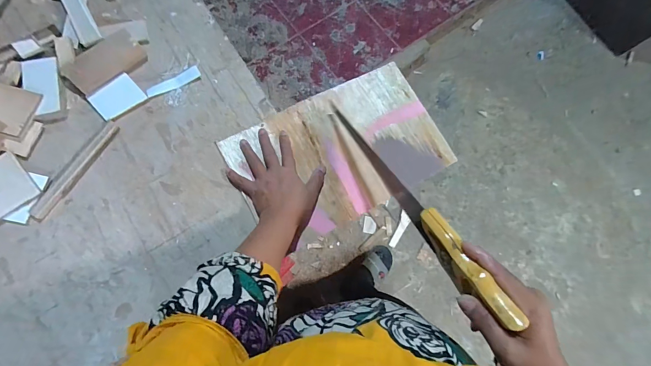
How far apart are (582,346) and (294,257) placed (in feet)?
3.735

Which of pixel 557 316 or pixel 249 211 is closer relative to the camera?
pixel 249 211

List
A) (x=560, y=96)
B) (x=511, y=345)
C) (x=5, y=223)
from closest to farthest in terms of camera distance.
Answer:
(x=511, y=345)
(x=5, y=223)
(x=560, y=96)

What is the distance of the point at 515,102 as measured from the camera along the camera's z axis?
1.402 metres

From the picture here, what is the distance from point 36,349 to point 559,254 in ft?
5.154

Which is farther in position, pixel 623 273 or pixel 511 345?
pixel 623 273

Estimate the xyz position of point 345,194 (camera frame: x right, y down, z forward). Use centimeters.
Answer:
(3.2, 1.8, 53.7)

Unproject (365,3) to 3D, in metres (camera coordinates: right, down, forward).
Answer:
(0.165, -0.746, 1.319)

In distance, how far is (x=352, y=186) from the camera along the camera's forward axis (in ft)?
1.777

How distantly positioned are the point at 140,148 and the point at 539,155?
4.833ft

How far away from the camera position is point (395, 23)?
51.22 inches

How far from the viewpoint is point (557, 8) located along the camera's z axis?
1.497 metres

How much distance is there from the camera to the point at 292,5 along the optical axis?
1292mm

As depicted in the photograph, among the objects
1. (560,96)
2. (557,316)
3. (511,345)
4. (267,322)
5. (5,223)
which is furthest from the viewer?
(560,96)

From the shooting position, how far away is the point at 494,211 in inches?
50.30

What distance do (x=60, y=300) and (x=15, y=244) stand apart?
107 millimetres

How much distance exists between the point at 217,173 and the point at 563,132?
1483mm

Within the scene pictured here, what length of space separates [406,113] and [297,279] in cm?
81.1

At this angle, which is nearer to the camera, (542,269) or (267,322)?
(267,322)

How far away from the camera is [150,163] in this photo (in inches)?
20.41

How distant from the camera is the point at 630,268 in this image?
4.201ft

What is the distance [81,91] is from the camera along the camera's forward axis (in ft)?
1.694

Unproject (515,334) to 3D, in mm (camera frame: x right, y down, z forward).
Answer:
(173, 138, 293)
